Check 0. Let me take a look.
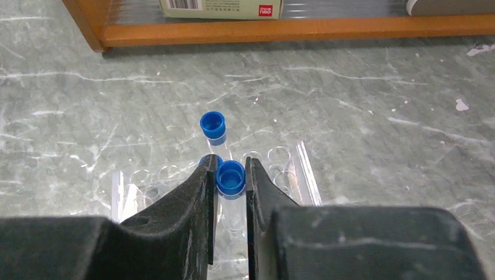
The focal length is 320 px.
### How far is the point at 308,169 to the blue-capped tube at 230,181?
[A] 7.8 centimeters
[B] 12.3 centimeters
B

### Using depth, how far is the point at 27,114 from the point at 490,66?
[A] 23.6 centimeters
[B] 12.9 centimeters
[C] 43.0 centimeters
C

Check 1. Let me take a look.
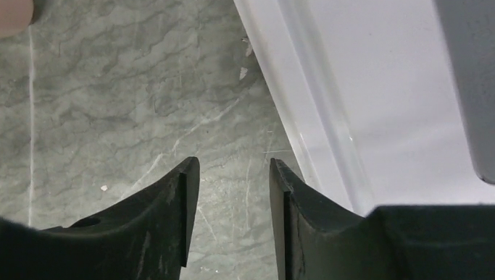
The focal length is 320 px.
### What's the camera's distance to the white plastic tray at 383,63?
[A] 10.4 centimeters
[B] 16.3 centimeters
B

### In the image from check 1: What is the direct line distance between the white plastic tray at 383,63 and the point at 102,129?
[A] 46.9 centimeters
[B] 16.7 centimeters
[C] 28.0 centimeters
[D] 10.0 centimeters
B

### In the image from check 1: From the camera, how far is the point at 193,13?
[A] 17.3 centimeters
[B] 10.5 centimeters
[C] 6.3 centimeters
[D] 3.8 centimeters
A

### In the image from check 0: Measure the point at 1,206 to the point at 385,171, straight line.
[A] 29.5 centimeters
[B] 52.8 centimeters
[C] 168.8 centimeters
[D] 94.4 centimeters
A

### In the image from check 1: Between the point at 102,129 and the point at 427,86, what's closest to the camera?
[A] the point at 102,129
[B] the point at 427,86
B

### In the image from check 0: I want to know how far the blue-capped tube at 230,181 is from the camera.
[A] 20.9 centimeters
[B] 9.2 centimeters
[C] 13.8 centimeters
C

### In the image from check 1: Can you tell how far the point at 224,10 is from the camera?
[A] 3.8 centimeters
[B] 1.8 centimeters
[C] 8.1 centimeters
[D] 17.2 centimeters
D

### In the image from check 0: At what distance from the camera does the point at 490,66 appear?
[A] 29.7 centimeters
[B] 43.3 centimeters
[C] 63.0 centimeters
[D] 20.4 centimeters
A

